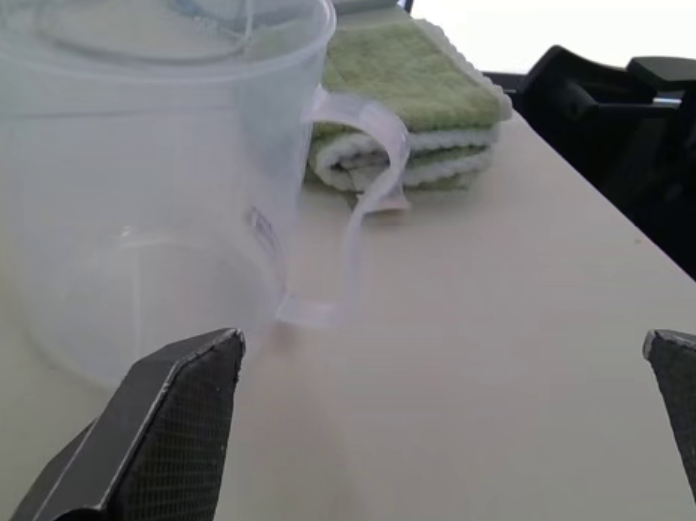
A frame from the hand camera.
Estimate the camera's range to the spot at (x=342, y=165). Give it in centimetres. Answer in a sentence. It's about 28.7 centimeters away.
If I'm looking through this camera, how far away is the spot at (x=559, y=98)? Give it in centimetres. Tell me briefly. Depth: 78.6 centimeters.
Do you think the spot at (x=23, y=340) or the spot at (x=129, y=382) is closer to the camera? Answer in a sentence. It looks like the spot at (x=129, y=382) is nearer.
